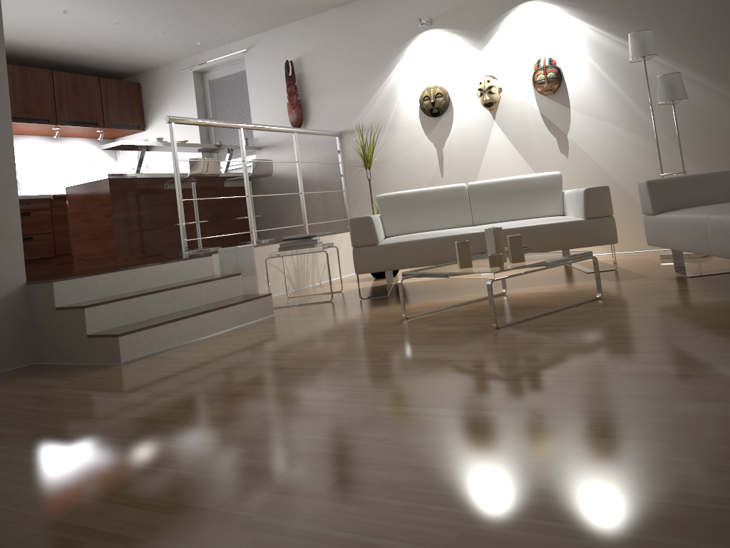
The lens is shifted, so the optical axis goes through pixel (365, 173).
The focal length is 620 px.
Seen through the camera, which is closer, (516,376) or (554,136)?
(516,376)

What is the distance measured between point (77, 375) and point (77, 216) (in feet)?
10.4

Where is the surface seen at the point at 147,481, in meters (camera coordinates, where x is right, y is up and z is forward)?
(-0.53, -0.76, 1.54)

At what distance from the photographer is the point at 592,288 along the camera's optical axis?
359 centimetres

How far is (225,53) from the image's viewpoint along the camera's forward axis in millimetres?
7422

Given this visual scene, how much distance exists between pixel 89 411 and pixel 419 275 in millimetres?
1674

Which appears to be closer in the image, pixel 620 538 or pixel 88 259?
pixel 620 538

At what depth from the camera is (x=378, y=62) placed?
636 centimetres

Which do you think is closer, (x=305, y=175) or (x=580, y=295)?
(x=580, y=295)

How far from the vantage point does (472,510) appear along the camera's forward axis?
118 centimetres

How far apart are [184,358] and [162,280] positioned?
1.08m

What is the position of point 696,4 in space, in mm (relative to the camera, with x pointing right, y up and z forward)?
(2599, 1328, 4900)

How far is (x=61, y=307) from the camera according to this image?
336cm

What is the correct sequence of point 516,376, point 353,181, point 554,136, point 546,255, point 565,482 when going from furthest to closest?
point 353,181 → point 554,136 → point 546,255 → point 516,376 → point 565,482

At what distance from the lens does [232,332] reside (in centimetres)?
366

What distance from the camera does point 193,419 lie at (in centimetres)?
201

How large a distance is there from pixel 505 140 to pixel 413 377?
3.82m

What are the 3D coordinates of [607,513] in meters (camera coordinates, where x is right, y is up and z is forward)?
(0.43, -0.60, 1.11)

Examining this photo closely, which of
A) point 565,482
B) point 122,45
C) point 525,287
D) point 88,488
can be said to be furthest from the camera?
point 122,45

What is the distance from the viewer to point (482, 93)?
223 inches

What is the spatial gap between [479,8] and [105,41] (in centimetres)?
399

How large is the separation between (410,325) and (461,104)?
3.15 metres

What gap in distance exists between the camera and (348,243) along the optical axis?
642cm
